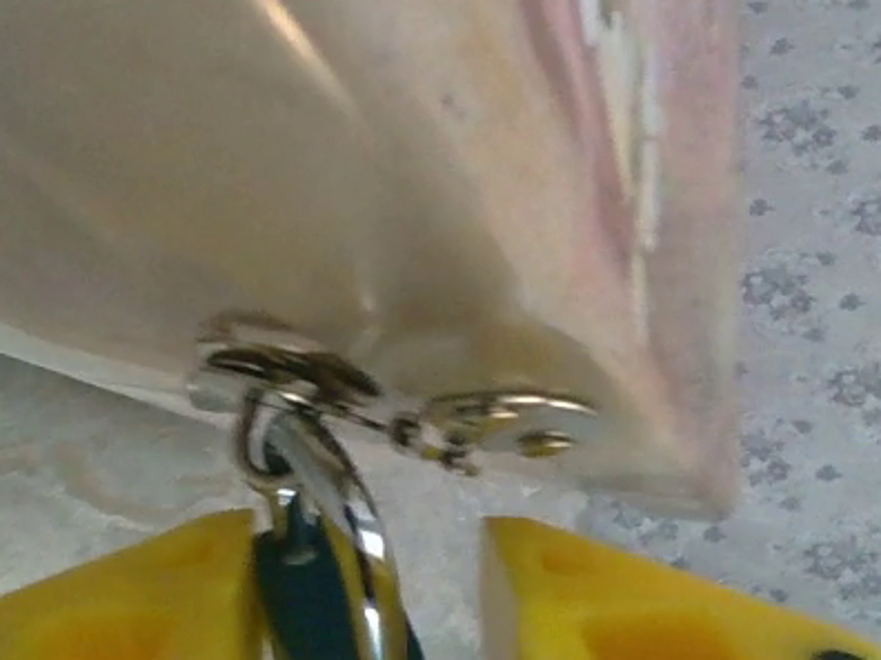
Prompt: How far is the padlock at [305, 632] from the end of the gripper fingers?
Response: 17 millimetres

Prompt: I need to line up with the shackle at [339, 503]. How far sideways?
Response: left: 4 millimetres

